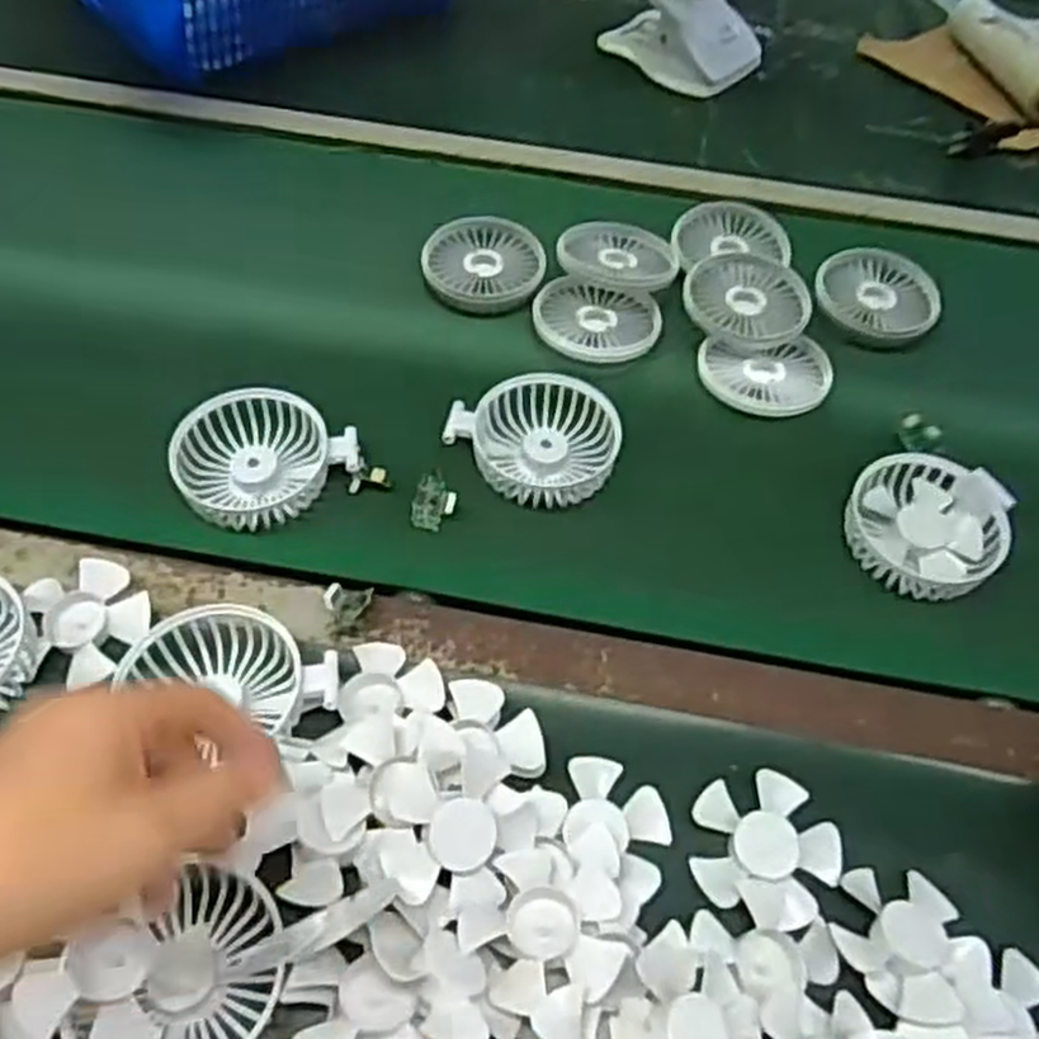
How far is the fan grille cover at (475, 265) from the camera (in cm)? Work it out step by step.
Opposite edges: (420, 263), (547, 263)
Actual size ~ 9.2 cm
Size in the image = 547 - 420 = 127 px
Focal length ~ 980 px
Distance from the camera = focal length * actual size / size in the image = 980 * 9.2 / 127 = 71.0 cm
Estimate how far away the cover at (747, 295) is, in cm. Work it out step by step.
Opposite edges: (683, 301), (812, 301)
Actual size ~ 9.2 cm
Size in the image = 812 - 683 = 129 px
Distance from the camera = focal length * actual size / size in the image = 980 * 9.2 / 129 = 69.9 cm
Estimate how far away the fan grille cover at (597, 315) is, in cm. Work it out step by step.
Opposite edges: (531, 309), (659, 337)
Actual size ~ 9.2 cm
Size in the image = sqrt((659 - 531)**2 + (337 - 309)**2) = 131 px
Distance from the camera = focal length * actual size / size in the image = 980 * 9.2 / 131 = 68.8 cm
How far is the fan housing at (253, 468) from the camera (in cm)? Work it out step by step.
Opposite edges: (167, 461), (364, 461)
Actual size ~ 11.8 cm
Size in the image = 364 - 167 = 197 px
Distance from the camera = focal length * actual size / size in the image = 980 * 11.8 / 197 = 58.7 cm
